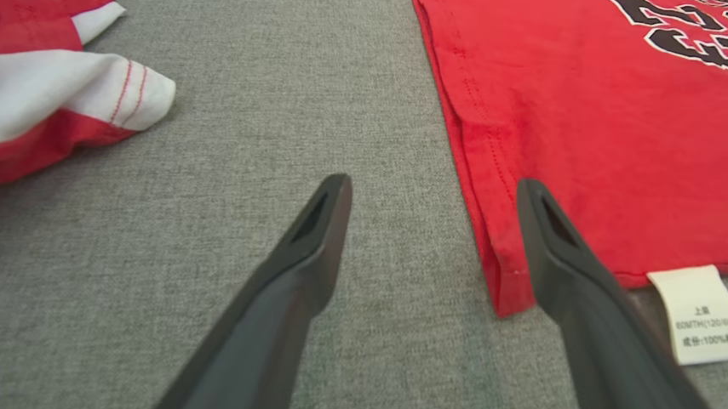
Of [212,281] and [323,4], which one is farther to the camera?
[323,4]

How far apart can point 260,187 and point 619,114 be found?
0.523ft

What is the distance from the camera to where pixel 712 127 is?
0.571 ft

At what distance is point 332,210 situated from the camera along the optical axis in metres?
0.096

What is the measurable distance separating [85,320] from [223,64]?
0.381 ft

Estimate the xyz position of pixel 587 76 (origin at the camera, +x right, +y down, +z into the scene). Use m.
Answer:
(0.112, -0.064, 0.192)

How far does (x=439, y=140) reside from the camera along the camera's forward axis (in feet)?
0.551

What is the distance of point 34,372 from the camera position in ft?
0.393

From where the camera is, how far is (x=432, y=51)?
0.202 m

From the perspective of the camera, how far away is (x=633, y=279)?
5.13 inches

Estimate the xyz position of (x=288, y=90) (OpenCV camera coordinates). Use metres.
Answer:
(-0.033, -0.050, 0.182)

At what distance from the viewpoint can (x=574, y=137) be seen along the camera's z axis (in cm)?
16.5

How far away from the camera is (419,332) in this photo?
4.98 inches

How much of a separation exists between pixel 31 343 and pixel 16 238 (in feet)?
0.118

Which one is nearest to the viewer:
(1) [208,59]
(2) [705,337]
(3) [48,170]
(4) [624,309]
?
(4) [624,309]

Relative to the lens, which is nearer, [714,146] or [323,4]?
[714,146]

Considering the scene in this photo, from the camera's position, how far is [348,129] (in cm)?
17.0

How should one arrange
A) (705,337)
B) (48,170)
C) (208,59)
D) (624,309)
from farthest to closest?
(208,59) → (48,170) → (705,337) → (624,309)

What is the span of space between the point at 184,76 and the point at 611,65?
0.683 ft

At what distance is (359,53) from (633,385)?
180 mm

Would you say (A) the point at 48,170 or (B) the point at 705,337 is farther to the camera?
(A) the point at 48,170

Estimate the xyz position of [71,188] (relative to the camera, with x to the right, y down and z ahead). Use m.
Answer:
(-0.098, -0.006, 0.151)

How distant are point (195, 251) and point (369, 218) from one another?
56 mm
